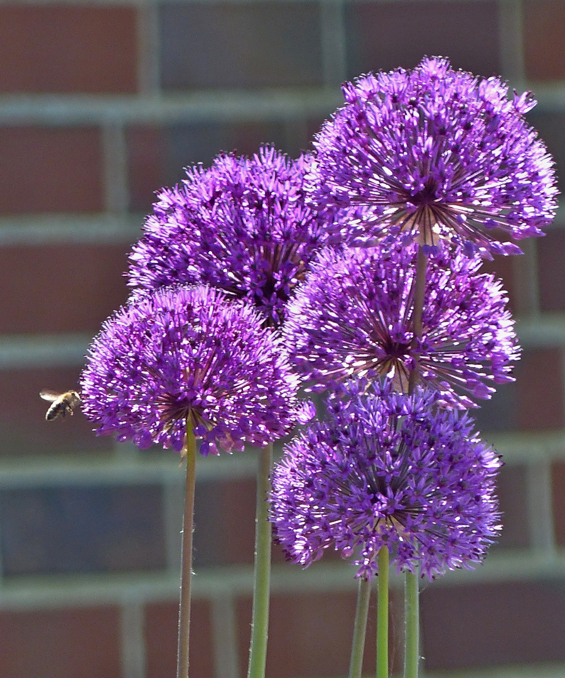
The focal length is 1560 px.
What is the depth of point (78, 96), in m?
0.859
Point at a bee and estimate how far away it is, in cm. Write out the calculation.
Location: (60, 403)
Edge pixels: (49, 405), (80, 398)
Apparent size = √((80 - 49)² + (405 - 398)²) = 32 px
Real size ≈ 1.4 cm
Depth = focal length × real size / apparent size = 1560 × 1.4 / 32 = 68.2 cm
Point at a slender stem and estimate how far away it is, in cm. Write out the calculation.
Location: (418, 307)
Edge pixels: (411, 392), (420, 246)
Apparent size = √((420 - 411)² + (392 - 246)²) = 146 px
Real size ≈ 5.1 cm
Depth = focal length × real size / apparent size = 1560 × 5.1 / 146 = 54.5 cm
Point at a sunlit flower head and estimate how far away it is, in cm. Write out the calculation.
Location: (435, 161)
Edge pixels: (317, 137), (555, 184)
Apparent size = √((555 - 317)² + (184 - 137)²) = 243 px
Real size ≈ 8.6 cm
Depth = focal length × real size / apparent size = 1560 × 8.6 / 243 = 55.2 cm
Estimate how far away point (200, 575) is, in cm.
86.3
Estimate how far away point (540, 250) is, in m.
0.885
